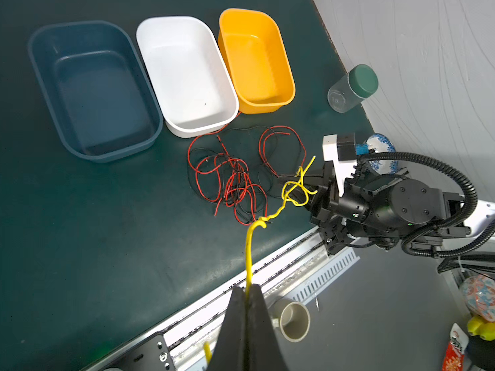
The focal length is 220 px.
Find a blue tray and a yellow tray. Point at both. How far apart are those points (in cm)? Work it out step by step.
Blue tray: pixel (105, 113), depth ≈ 45.2 cm
Yellow tray: pixel (250, 39), depth ≈ 62.3 cm
Difference in the image plane ≈ 38.0 cm
Depth difference = 62.3 − 45.2 = 17.1 cm
Total distance = √(difference in the image plane² + depth difference²) = √(38.0² + 17.1²) = 41.7 cm
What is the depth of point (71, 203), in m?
0.403
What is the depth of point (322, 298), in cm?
52.5
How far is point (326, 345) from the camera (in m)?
0.503
